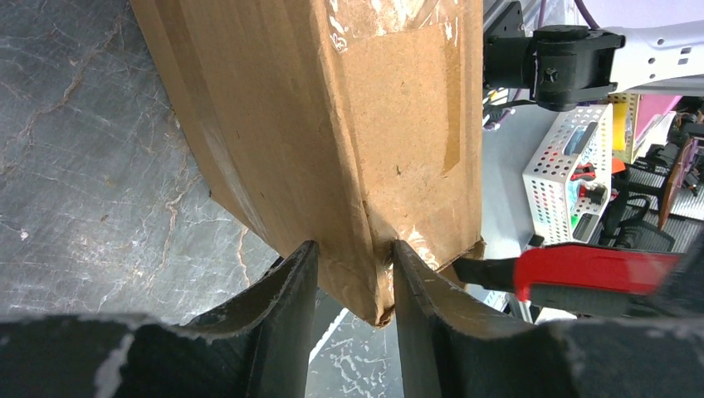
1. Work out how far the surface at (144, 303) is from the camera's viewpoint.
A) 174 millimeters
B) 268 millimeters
B
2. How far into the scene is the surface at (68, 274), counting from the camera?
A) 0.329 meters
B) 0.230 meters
B
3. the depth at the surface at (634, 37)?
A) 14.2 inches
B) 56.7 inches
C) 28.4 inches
A
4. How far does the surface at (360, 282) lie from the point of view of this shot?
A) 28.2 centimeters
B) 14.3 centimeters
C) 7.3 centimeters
B
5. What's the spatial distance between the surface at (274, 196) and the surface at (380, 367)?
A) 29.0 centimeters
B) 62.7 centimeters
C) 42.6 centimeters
C
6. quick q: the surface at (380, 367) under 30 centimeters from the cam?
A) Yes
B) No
B
